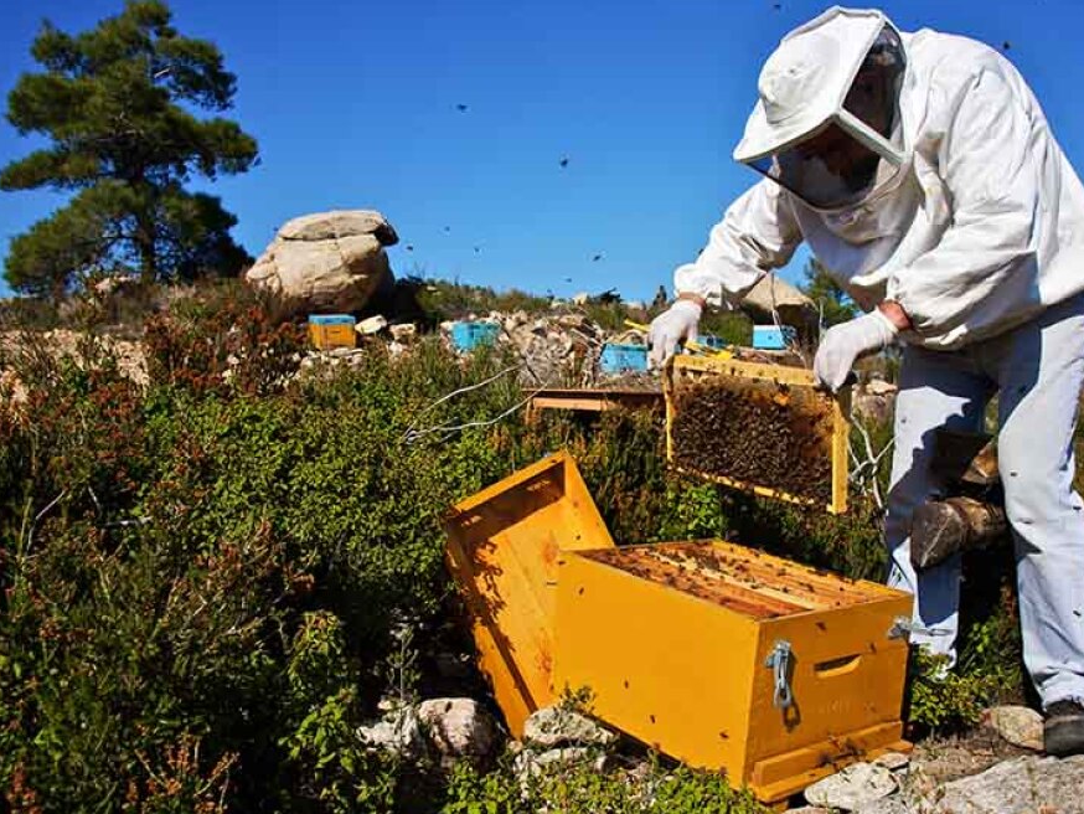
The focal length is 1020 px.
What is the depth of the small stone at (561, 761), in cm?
318.2
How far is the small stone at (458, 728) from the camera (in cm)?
353.1
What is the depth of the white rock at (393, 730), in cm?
326.2
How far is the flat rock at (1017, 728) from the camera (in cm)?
386.1
